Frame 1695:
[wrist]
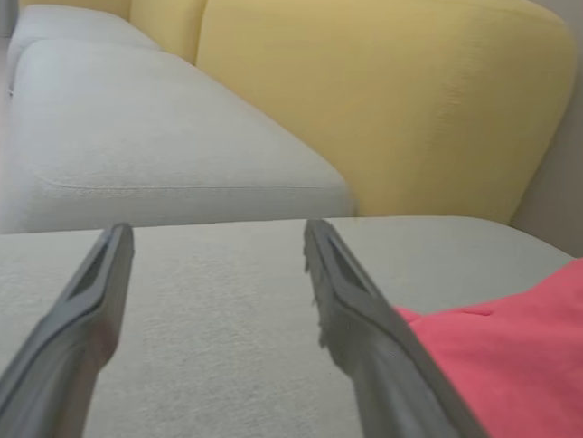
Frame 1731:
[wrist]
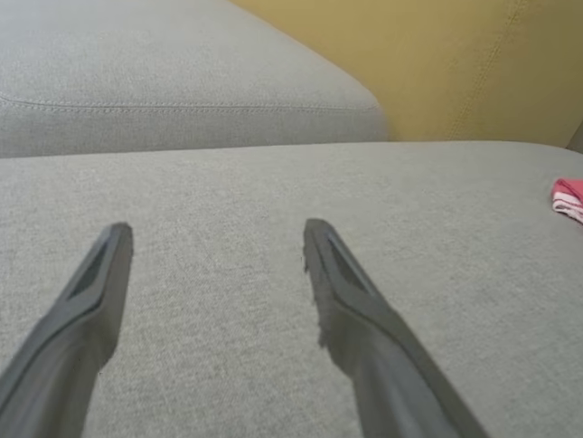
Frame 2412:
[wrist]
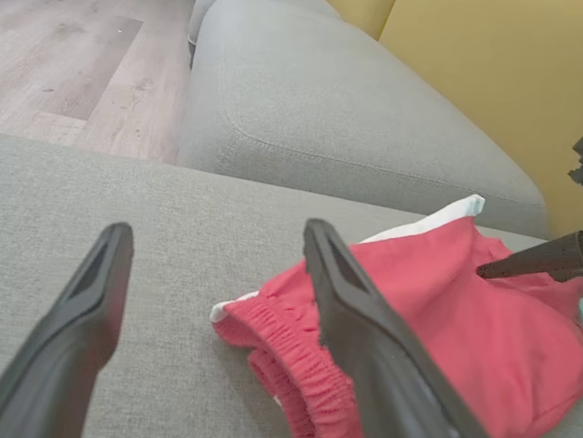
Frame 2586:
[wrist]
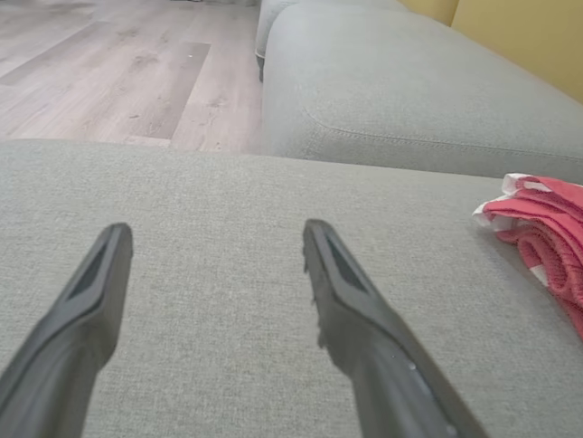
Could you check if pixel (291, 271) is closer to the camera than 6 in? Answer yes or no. No
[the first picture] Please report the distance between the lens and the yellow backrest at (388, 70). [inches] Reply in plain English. Around 31.0 in.
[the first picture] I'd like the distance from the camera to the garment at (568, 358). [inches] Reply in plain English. Roughly 10.9 in from the viewpoint.
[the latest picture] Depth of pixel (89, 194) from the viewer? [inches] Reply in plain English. Estimated at 13.4 in.
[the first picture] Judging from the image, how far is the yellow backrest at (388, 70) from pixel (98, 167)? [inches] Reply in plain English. approx 20.3 in
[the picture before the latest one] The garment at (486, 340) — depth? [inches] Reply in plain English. Its depth is about 11.7 in.
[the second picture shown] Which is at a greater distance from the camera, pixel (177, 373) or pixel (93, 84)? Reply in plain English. The farther one is pixel (93, 84).
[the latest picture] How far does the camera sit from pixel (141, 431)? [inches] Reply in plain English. Somewhere near 7.6 in.
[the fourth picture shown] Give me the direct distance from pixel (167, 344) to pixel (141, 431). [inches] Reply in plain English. About 1.9 in.
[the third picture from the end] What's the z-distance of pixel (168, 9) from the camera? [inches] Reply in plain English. Its depth is about 27.1 in.
